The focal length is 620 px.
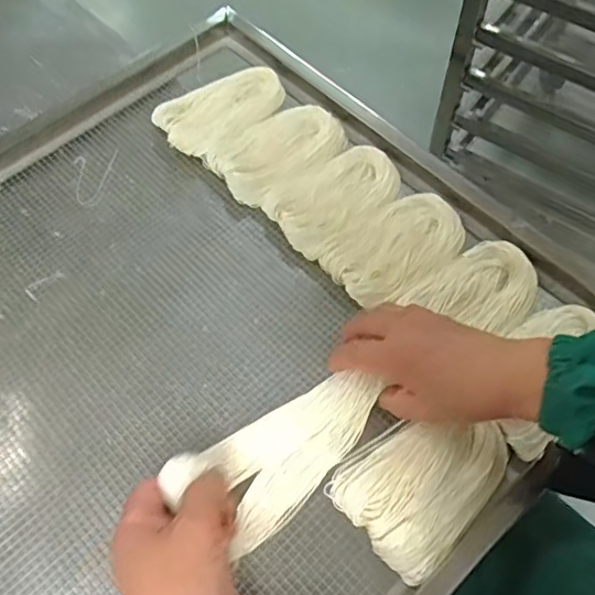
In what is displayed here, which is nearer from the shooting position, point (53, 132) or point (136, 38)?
point (53, 132)

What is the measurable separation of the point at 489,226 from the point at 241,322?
0.254 meters

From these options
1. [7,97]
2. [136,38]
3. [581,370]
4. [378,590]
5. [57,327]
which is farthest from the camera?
[136,38]

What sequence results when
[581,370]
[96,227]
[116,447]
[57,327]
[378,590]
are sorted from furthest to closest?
[96,227], [57,327], [116,447], [378,590], [581,370]

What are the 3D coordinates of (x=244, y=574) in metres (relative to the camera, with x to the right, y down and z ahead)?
(-0.040, 0.206, 0.460)

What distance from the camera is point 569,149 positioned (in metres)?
1.038

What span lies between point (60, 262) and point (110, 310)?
7.6cm

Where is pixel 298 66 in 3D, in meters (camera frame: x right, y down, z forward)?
(0.001, -0.256, 0.687)

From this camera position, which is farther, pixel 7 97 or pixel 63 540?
pixel 7 97

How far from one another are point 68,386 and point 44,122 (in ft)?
1.039

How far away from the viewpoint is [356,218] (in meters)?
0.602

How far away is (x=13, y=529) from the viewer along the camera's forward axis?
1.579 feet

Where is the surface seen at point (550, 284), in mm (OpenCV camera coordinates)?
(232, -12, 570)

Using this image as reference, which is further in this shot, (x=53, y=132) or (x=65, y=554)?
(x=53, y=132)

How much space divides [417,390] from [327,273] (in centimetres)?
16.9

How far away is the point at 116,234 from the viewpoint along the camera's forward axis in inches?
24.05

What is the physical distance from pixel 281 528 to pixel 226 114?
1.371 feet

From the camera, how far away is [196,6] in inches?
80.99

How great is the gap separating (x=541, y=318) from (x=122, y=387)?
370 mm

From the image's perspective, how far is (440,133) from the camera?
1180mm

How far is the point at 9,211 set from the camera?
0.621 m

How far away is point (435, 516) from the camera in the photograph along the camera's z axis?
1.504ft

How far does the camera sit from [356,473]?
48.5cm
